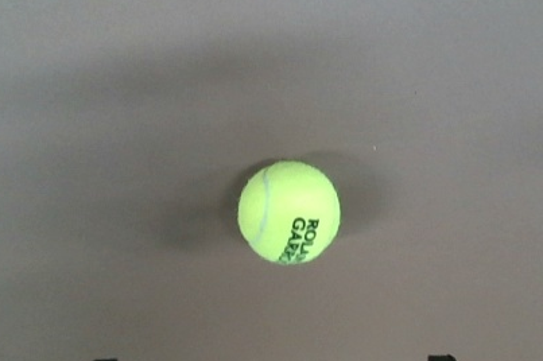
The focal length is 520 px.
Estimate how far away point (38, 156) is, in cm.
36.6
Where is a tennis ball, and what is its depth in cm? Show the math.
Pixel: (289, 212)
Edges: (289, 160), (289, 263)
Span in the image = 263 − 160 = 103 px
Real span ≈ 6.6 cm
Depth = focal length × real span ÷ span in the image = 520 × 6.6 ÷ 103 = 33.3 cm
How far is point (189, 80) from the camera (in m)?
0.35
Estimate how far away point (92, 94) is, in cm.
35.1
